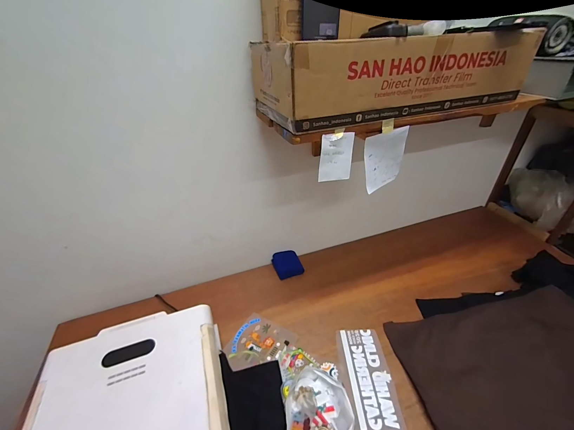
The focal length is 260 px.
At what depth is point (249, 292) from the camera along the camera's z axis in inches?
40.68

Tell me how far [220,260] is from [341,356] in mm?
564

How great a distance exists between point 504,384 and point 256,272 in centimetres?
84.3

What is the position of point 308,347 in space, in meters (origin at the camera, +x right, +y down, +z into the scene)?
(0.068, 0.425, 0.848)

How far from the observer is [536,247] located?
1126 millimetres

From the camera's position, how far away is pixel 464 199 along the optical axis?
1.38m

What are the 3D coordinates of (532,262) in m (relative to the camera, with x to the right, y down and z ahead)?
(0.965, 0.187, 1.038)

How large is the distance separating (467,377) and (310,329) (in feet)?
1.49

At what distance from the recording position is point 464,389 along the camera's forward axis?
2.333ft

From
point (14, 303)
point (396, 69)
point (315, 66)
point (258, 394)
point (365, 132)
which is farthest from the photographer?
point (14, 303)

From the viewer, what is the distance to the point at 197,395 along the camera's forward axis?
589mm

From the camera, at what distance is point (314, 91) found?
0.49 m

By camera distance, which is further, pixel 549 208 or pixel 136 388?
pixel 549 208

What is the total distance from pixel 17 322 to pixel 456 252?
1.97m

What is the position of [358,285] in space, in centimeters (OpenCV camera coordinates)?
(28.5, 27.9, 104.9)

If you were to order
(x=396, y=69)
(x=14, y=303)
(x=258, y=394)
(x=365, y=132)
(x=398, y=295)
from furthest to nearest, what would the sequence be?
(x=14, y=303), (x=398, y=295), (x=258, y=394), (x=365, y=132), (x=396, y=69)

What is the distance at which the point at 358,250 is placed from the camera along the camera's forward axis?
4.019ft

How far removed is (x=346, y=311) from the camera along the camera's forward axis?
949 mm

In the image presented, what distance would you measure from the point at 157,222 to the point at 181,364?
1.462 feet

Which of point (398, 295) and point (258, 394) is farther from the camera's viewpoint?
point (398, 295)

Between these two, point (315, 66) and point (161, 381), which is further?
point (161, 381)

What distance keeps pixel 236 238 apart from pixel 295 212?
0.27 m

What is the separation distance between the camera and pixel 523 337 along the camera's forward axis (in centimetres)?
73.5
